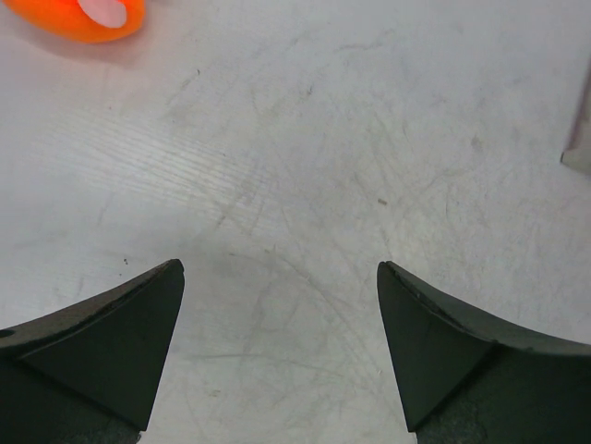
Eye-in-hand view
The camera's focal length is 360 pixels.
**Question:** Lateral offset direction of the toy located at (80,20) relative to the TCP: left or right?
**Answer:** Left.

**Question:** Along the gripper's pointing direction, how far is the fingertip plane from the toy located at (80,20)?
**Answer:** Approximately 16 centimetres.

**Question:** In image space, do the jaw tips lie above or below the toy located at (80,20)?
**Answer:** Below.

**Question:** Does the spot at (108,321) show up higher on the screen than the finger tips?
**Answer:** No.

